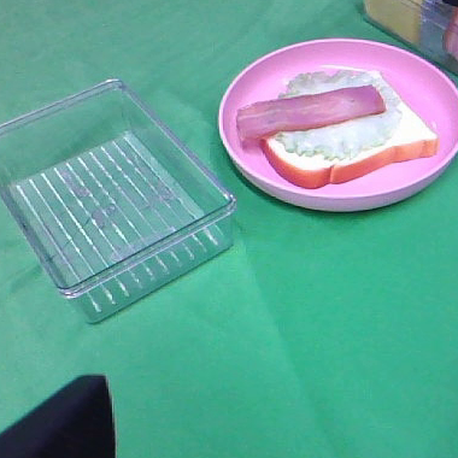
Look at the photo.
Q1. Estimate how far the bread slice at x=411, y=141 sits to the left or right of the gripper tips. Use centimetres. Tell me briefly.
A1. My estimate is 10.4 centimeters to the right.

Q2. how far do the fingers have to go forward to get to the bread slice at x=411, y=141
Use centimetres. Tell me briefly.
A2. Approximately 39.4 centimeters.

